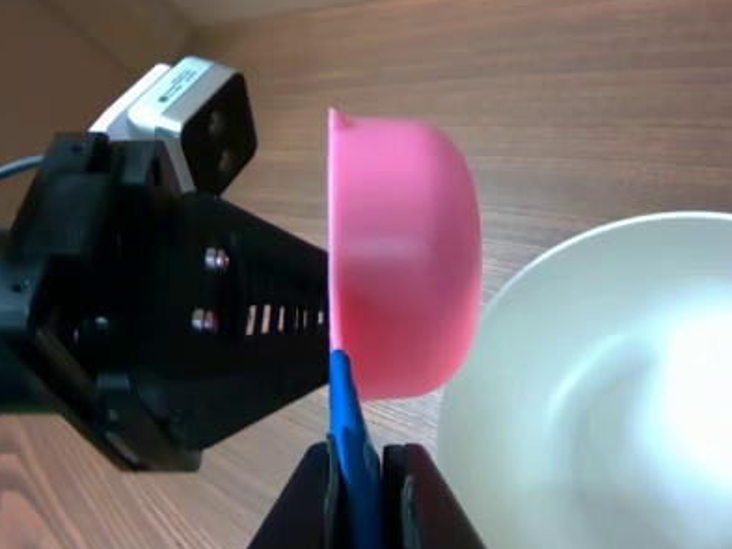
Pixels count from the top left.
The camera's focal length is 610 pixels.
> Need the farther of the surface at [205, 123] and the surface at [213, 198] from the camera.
surface at [205, 123]
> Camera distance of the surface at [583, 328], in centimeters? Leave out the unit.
27.0
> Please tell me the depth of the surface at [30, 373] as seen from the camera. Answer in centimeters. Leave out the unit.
14.2
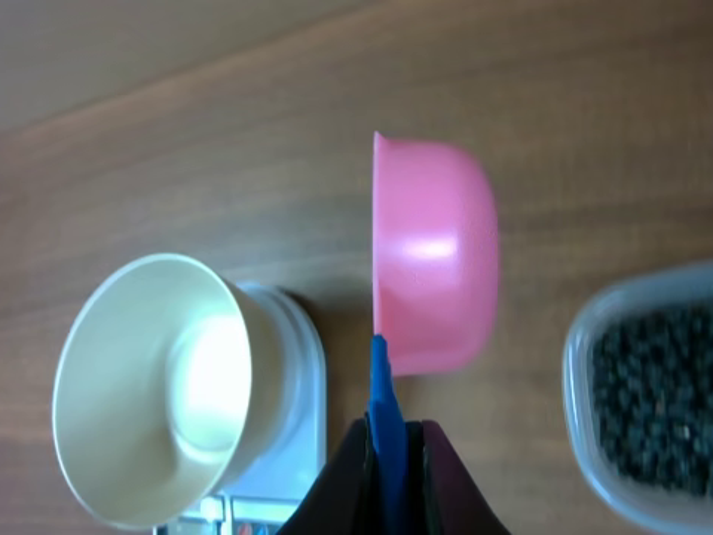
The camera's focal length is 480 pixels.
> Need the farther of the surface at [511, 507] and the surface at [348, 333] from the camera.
surface at [348, 333]
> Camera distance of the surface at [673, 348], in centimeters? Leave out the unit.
22.6
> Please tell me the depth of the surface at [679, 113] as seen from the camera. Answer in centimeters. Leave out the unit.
29.6
